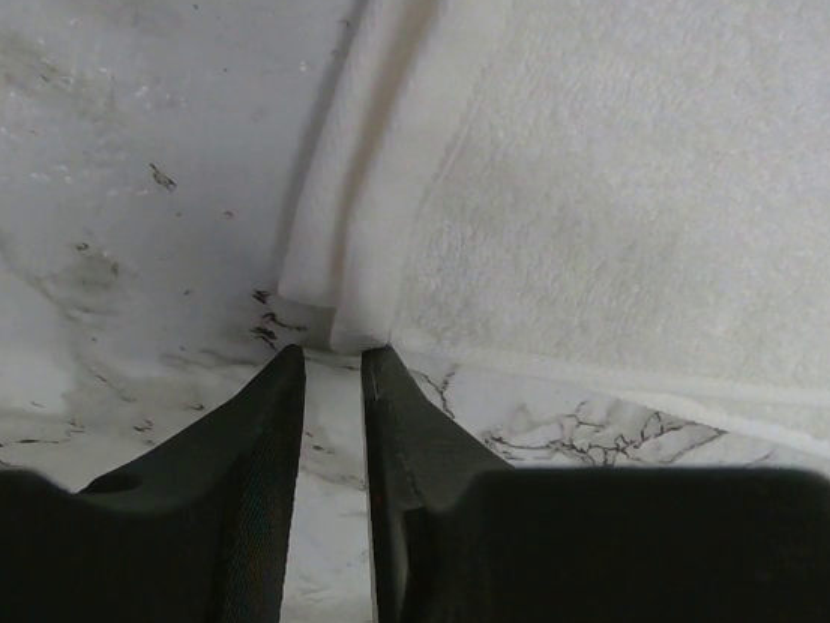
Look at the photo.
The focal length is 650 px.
How far must I push the gripper forward so the fingertips line up with the white towel at (647,200) (millimetres)? Roughly is fine. Answer: 22 mm
The white towel at (647,200) is on the left or the right of the end effector? Answer: Right
